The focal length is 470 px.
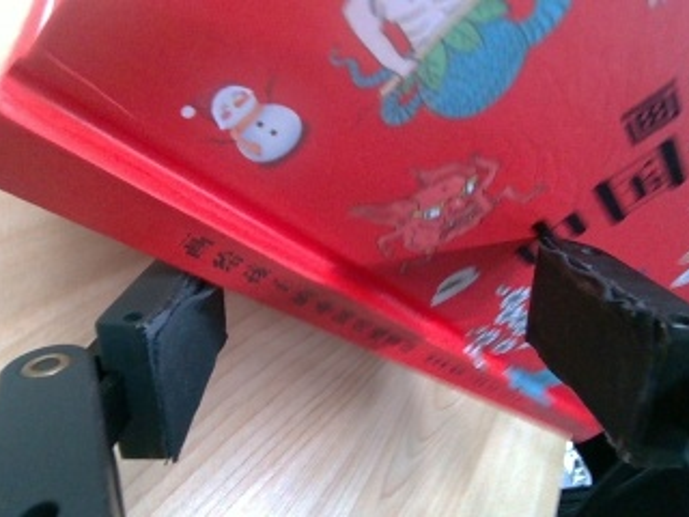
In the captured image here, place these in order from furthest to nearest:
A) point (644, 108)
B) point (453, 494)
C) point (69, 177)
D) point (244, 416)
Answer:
point (453, 494), point (244, 416), point (644, 108), point (69, 177)

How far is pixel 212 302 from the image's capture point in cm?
9.1

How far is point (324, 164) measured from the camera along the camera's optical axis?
86 mm

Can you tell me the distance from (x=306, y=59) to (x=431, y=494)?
24.8 centimetres

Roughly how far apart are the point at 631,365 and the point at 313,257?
0.190 feet

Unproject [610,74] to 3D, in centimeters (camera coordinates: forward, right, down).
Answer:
(8.3, 4.7, -3.3)

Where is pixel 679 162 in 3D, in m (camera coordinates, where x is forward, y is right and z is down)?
(0.100, 0.071, -0.020)

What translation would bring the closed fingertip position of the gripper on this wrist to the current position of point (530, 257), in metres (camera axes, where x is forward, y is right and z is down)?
(0.004, 0.039, -0.002)

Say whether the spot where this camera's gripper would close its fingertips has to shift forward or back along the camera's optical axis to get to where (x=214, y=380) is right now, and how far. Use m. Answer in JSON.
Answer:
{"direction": "forward", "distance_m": 0.082}

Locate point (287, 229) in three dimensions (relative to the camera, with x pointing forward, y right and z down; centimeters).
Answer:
(9.2, -1.1, -0.6)

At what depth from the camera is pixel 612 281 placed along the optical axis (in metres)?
0.08

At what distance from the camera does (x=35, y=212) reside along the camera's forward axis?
172 millimetres

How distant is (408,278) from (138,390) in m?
0.06

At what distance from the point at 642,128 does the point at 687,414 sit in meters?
0.05

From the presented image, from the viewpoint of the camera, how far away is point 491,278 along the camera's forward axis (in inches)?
4.75

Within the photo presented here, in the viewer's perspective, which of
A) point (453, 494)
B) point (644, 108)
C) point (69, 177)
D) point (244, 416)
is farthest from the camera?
point (453, 494)

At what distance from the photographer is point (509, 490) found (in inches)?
12.03

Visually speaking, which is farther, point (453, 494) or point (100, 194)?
point (453, 494)

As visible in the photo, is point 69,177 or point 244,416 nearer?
point 69,177

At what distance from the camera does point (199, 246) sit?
0.08 meters

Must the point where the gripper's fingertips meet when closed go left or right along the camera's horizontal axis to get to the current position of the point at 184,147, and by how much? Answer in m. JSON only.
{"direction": "left", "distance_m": 0.034}

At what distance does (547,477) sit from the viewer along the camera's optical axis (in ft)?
1.13

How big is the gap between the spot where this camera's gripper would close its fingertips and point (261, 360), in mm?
122

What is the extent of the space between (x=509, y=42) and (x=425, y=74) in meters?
0.01

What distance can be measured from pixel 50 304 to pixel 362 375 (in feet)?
0.51

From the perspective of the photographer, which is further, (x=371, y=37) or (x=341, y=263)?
(x=341, y=263)

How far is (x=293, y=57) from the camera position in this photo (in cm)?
7.2
